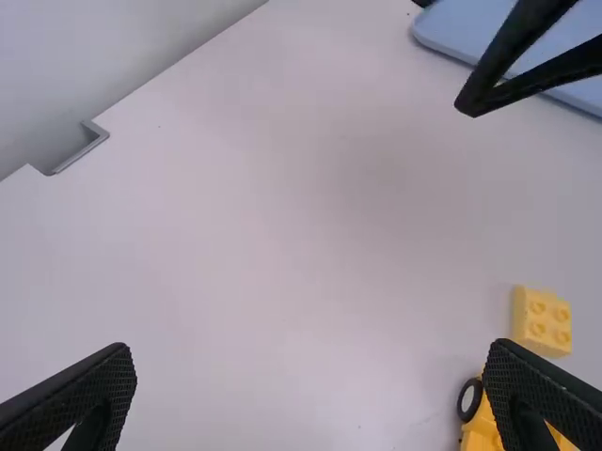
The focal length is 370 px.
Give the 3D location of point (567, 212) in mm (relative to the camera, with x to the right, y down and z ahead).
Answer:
(231, -15, 324)

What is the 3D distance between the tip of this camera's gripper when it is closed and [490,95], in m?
0.138

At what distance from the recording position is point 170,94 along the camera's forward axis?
1.235 feet

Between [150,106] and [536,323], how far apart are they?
1.257ft

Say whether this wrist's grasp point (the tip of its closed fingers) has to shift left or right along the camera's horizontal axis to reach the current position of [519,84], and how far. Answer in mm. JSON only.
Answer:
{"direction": "right", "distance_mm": 89}

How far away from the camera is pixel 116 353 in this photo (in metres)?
0.087

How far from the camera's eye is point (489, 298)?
0.910ft

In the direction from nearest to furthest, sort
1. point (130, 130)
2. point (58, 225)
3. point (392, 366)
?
point (392, 366), point (58, 225), point (130, 130)

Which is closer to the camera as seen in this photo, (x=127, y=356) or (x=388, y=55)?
(x=127, y=356)

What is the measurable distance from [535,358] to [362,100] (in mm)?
350

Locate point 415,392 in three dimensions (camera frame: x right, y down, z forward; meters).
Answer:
(0.070, 0.107, 0.240)

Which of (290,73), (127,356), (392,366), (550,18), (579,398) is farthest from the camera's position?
(290,73)

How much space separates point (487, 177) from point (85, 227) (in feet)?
1.153

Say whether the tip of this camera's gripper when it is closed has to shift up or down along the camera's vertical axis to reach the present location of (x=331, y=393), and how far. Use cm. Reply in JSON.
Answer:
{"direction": "down", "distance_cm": 7.2}

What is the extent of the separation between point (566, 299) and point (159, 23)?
464 millimetres

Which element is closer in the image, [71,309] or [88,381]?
[88,381]

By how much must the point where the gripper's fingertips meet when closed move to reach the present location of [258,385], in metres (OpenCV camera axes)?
(-0.033, 0.067, 0.142)

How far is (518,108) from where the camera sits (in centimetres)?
39.5

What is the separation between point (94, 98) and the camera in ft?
1.208

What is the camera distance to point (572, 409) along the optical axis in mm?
65

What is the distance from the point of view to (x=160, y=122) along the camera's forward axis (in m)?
0.355

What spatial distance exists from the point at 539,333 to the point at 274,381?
7.07 inches

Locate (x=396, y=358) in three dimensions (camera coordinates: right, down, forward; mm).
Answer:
(60, 89, 251)

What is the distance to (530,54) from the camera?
44.2cm

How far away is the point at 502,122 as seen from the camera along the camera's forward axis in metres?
0.381

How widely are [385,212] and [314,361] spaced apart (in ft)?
0.449

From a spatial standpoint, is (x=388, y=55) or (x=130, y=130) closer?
(x=130, y=130)
